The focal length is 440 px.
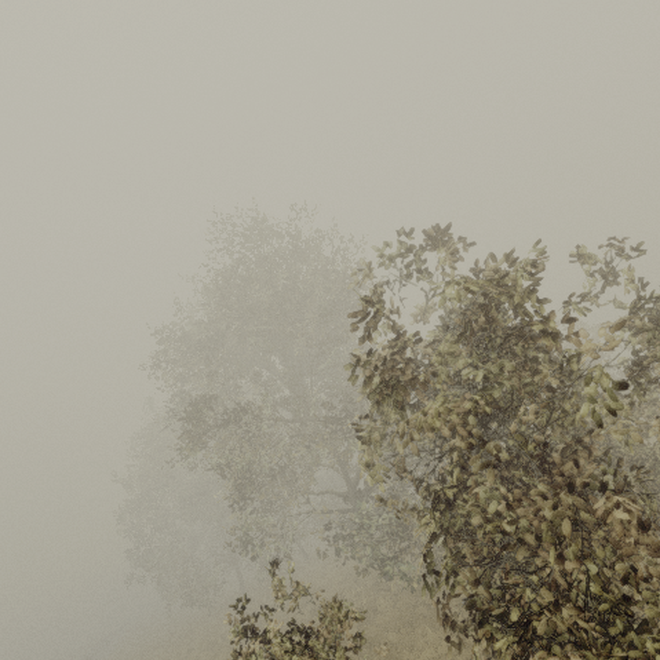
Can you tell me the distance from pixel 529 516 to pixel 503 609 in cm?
108

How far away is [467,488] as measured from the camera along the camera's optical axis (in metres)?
6.58

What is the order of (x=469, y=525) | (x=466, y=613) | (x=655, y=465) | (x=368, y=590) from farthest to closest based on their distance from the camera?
(x=368, y=590), (x=466, y=613), (x=655, y=465), (x=469, y=525)

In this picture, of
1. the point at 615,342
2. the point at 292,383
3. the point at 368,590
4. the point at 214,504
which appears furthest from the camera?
the point at 214,504

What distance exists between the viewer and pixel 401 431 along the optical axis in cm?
555

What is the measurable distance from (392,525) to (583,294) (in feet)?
38.9

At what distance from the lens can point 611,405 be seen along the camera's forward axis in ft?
13.3

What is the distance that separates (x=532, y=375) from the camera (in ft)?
20.9

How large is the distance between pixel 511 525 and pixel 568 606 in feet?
2.84

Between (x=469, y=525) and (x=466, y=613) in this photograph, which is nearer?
(x=469, y=525)

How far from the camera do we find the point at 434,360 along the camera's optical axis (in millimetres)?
6388

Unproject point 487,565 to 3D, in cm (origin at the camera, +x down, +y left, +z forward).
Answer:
(295, -193, 574)

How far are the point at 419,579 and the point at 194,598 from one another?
23.1 meters

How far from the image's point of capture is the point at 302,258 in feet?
66.5

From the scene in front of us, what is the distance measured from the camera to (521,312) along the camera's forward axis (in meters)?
5.69

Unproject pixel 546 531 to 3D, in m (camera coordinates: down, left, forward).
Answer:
(2.11, -2.24, 4.86)

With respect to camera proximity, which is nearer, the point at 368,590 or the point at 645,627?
the point at 645,627

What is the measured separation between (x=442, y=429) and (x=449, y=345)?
1.28 meters

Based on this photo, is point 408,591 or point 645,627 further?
point 408,591

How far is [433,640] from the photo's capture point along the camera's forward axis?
12.5 metres
